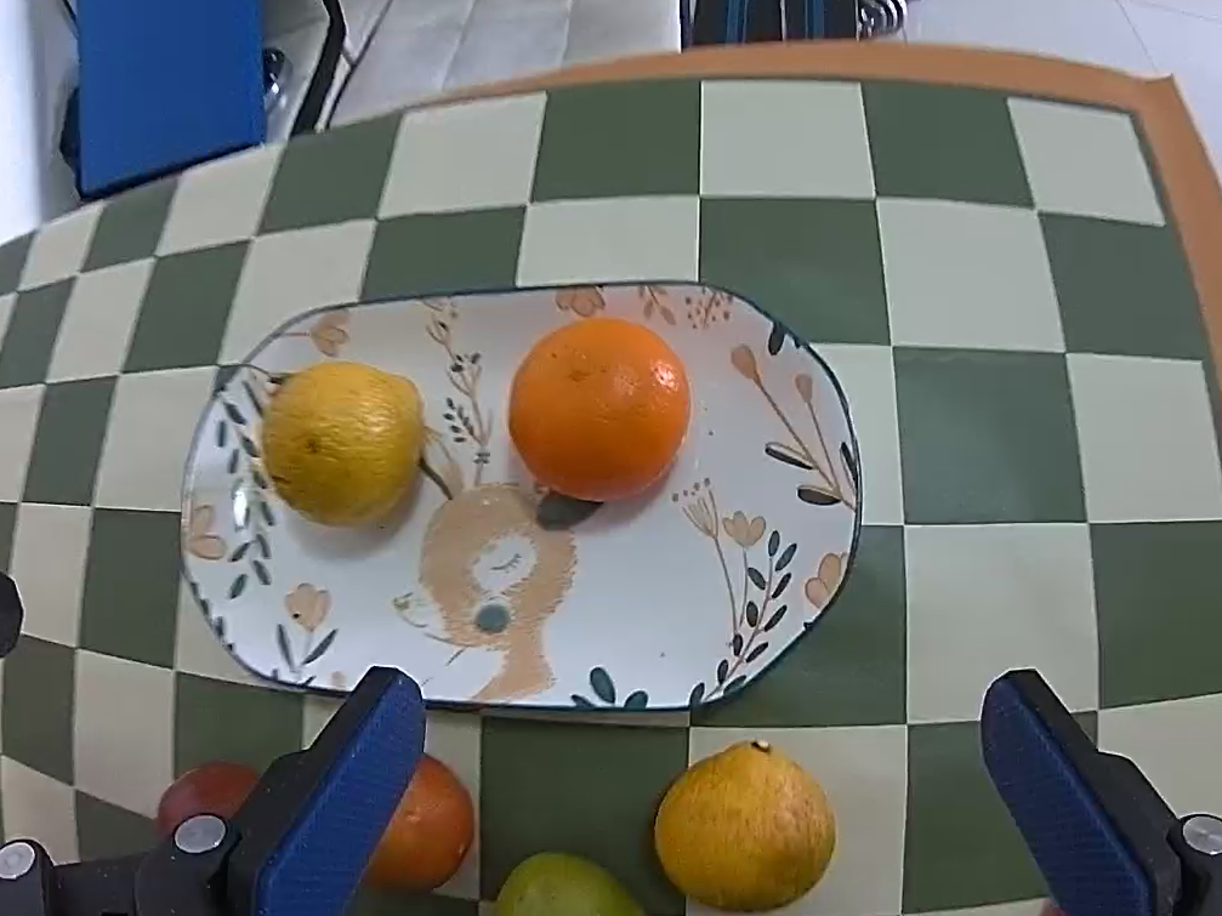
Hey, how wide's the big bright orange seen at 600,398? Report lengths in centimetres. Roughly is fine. Looks like 6 cm.
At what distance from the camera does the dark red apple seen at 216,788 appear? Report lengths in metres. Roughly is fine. The dark red apple seen at 216,788 sits about 0.22 m away.
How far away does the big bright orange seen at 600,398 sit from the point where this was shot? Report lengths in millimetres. It's 241 mm away.
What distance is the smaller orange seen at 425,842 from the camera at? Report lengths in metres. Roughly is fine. It's roughly 0.21 m from the lens.
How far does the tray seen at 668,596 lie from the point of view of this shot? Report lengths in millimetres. The tray seen at 668,596 sits about 270 mm away.
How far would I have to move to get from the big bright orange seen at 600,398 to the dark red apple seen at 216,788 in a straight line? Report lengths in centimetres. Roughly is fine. Straight line: 21 cm.
